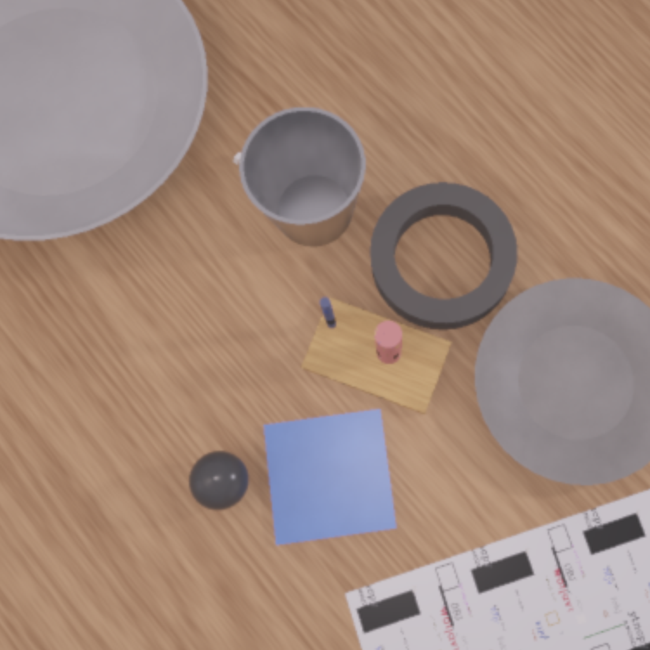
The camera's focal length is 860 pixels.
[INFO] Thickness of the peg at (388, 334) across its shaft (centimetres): 1.9 cm
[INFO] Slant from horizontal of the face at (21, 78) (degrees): 0°
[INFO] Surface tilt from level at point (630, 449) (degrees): 21°
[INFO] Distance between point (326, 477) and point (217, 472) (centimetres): 8.3 cm
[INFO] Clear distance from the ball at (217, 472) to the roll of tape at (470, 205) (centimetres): 16.1 cm
